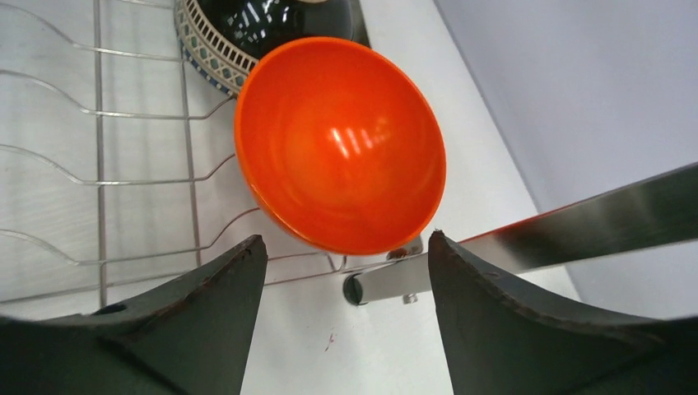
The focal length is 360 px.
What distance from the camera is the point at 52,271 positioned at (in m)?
0.187

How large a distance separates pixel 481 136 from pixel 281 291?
0.289 m

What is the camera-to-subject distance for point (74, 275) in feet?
0.625

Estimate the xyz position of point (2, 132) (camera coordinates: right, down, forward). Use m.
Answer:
(-0.194, -0.038, 0.197)

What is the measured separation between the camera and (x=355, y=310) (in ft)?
0.860

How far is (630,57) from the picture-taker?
0.319m

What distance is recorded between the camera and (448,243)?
13.0 cm

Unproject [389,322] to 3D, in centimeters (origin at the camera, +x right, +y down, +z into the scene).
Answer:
(3.1, 9.4, 27.2)

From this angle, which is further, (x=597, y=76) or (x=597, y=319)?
(x=597, y=76)

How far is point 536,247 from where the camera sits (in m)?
0.130

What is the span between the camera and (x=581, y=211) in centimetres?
11.4

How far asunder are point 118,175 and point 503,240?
0.221 metres

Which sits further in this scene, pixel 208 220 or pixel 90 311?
pixel 208 220

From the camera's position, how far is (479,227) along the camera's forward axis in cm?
35.4

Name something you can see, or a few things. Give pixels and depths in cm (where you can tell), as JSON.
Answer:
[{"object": "orange bowl", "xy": [342, 148]}, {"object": "brown bowl", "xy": [247, 29], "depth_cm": 19.0}]

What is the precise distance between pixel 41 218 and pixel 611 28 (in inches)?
18.23

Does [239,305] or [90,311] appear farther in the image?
[90,311]

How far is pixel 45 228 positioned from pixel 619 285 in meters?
0.490
